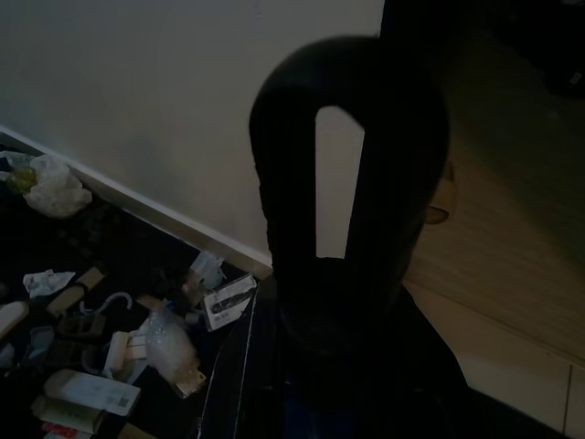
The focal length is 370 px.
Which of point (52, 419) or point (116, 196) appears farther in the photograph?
point (116, 196)

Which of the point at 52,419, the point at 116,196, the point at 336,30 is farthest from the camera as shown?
the point at 116,196

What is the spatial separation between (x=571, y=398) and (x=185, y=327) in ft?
2.646

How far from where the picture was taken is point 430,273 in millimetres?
868

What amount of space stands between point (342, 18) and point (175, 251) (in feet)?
2.166

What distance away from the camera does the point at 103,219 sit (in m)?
0.873

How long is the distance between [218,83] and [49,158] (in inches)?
25.63

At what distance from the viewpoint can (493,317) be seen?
84.0 centimetres

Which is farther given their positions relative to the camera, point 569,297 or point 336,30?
point 569,297

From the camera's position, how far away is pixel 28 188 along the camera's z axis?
0.867m

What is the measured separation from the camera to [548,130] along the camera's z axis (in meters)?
0.815

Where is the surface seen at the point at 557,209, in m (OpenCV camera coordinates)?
(0.620, -0.016, 0.834)

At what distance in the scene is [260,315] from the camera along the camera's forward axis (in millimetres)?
75

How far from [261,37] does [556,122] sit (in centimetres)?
76.8

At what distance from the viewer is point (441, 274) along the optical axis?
2.845ft

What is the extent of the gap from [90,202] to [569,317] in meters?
1.182

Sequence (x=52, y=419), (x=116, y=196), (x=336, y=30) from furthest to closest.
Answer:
(x=116, y=196)
(x=52, y=419)
(x=336, y=30)

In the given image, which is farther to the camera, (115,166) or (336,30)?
(115,166)

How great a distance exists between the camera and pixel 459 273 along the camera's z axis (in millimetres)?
863

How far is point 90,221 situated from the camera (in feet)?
2.891

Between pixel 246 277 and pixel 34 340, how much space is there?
427mm

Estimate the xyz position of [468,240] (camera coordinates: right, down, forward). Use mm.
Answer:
(415, 53, 837)

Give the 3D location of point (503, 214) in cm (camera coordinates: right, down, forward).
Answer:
(50.1, -0.6, 84.5)
